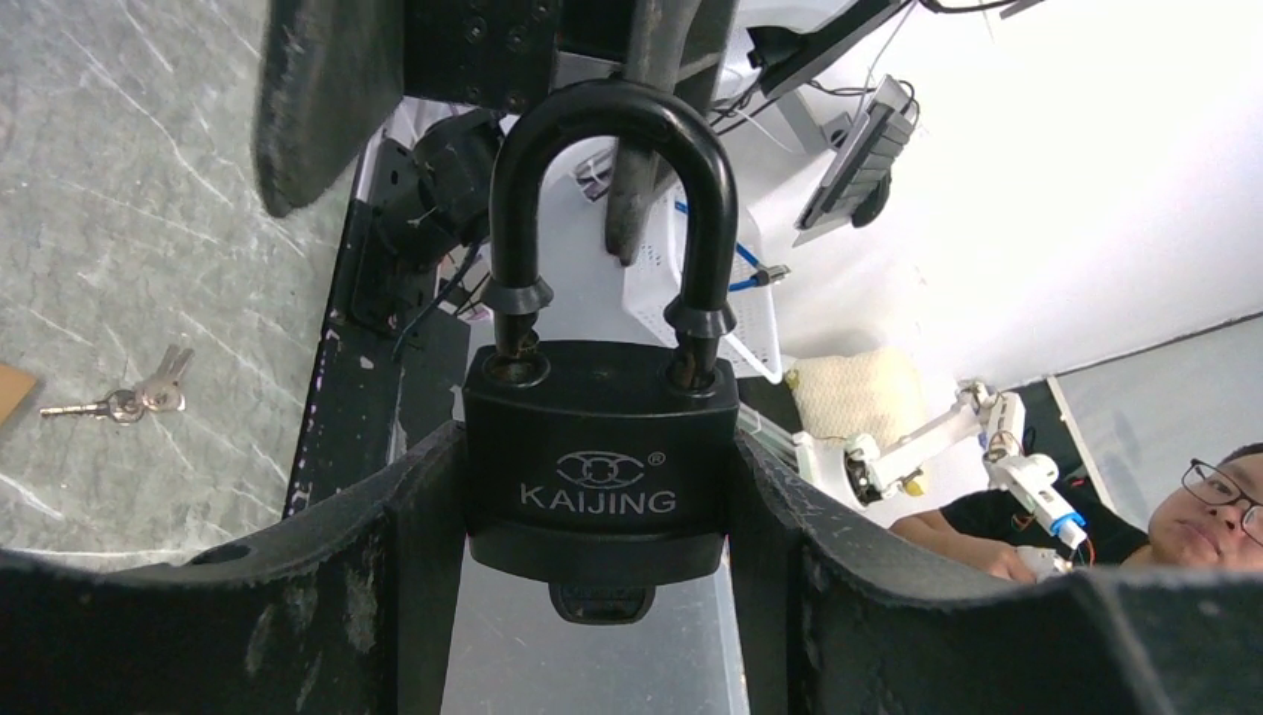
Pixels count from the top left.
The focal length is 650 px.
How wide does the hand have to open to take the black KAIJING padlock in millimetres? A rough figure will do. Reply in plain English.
Measured across, the black KAIJING padlock comes to 42 millimetres.
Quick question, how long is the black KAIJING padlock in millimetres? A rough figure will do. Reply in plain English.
The estimated length of the black KAIJING padlock is 91 millimetres.
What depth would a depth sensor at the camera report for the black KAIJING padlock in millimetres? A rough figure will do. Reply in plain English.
Seen from the camera, the black KAIJING padlock lies at a depth of 117 millimetres.
